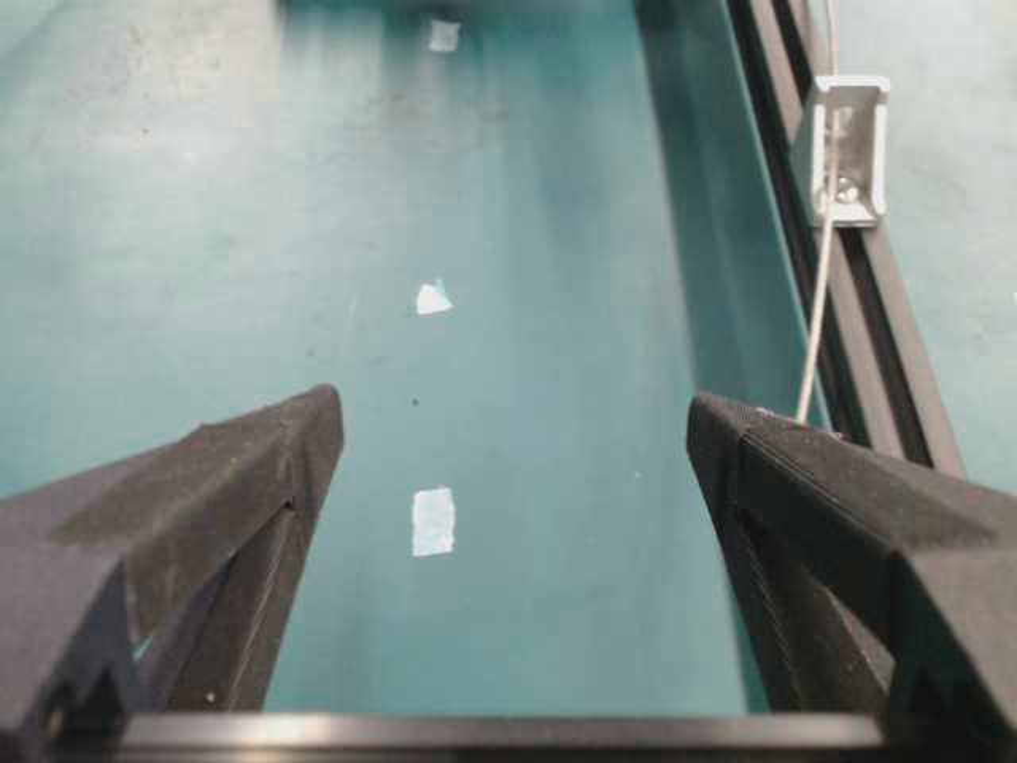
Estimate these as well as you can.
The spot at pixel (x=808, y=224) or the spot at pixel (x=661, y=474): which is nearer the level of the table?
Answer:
the spot at pixel (x=661, y=474)
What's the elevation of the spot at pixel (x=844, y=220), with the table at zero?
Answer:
4.0 cm
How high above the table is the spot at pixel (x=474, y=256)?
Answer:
0.0 cm
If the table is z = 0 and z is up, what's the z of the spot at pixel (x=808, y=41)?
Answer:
3.7 cm
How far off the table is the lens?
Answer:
22.8 cm
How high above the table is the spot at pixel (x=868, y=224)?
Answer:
3.8 cm
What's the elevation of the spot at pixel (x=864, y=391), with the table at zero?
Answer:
3.7 cm
